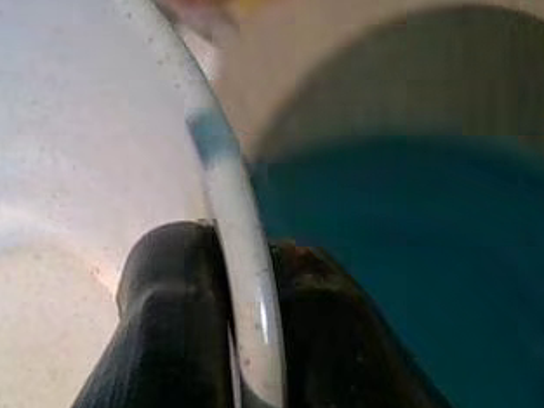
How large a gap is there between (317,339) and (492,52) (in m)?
0.190

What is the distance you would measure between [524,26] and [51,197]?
0.531 feet

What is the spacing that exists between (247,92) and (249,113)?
0.015 m

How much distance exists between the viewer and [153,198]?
12.3 centimetres

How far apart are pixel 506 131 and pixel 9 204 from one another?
14.6cm

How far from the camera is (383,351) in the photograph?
0.069 m

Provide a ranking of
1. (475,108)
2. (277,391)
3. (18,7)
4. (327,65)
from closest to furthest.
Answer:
(277,391) → (18,7) → (475,108) → (327,65)

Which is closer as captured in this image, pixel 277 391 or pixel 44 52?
pixel 277 391

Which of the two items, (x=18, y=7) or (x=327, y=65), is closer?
(x=18, y=7)

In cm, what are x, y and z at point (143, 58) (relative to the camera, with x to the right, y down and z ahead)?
(-1.7, -1.9, 9.1)

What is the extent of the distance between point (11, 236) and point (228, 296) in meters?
0.090

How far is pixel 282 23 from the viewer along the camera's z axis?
0.351 m

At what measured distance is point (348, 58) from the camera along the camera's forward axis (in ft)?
0.974

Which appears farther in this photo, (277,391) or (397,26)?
(397,26)

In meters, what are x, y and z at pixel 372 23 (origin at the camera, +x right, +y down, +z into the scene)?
(0.040, -0.073, 0.294)

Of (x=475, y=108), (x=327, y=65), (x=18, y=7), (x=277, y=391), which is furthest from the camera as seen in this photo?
(x=327, y=65)

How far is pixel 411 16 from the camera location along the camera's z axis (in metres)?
0.277

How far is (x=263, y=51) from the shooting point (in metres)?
0.352

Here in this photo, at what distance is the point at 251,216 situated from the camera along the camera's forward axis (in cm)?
7.5

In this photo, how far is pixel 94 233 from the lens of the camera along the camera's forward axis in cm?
13.7

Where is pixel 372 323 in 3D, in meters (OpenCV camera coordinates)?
(0.010, 0.012, 0.073)

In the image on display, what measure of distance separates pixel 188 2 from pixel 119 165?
242 millimetres

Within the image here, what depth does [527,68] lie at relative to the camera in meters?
0.225
